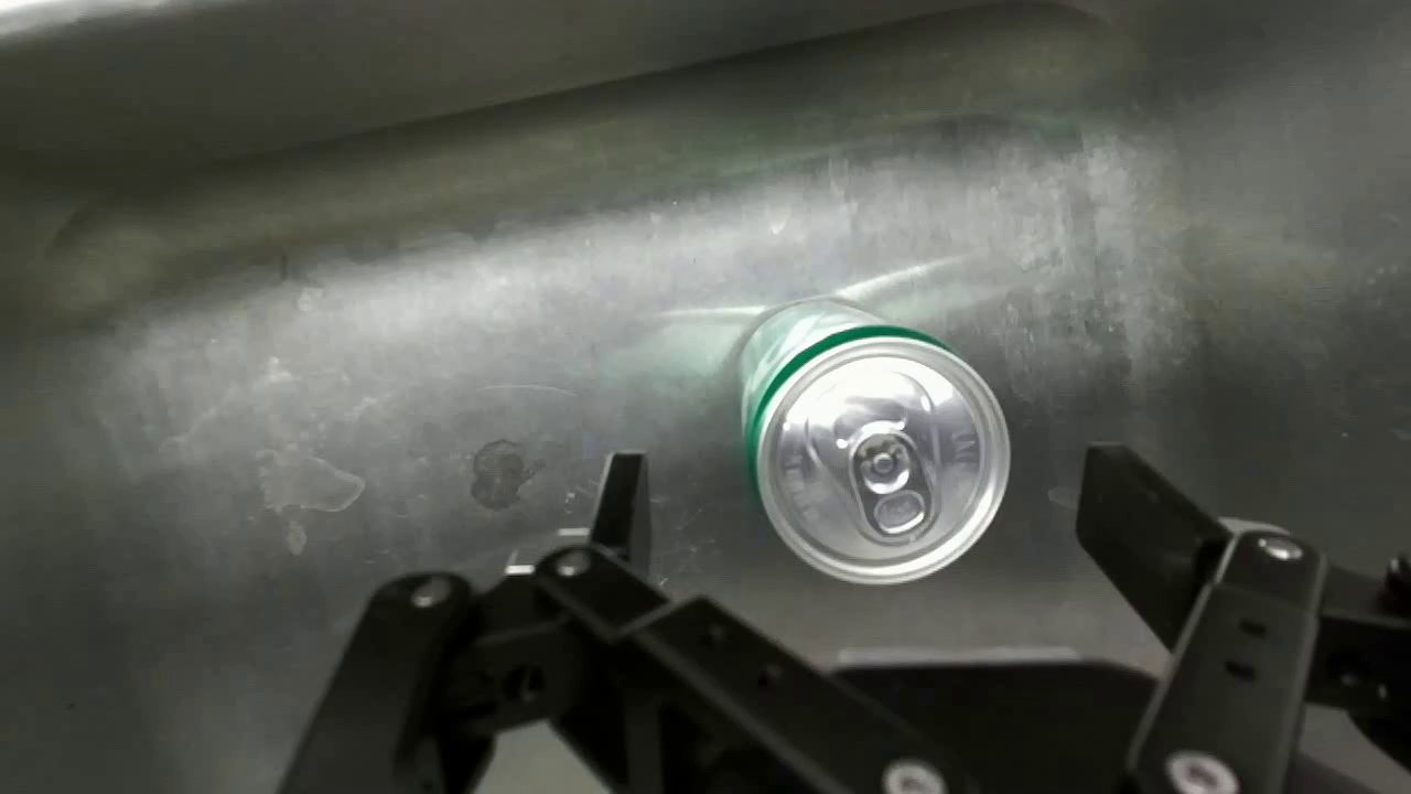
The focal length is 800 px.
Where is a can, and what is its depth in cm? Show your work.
Pixel: (869, 411)
Endpoints: (745, 446), (1007, 434)
Size in pixels = sqrt((1007 - 745)^2 + (446 - 434)^2) = 262 px
Real size ≈ 5.5 cm
Depth = focal length * real size / size in pixels = 800 * 5.5 / 262 = 16.8 cm
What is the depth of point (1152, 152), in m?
0.245
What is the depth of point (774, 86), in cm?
25.4
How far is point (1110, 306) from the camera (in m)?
0.264
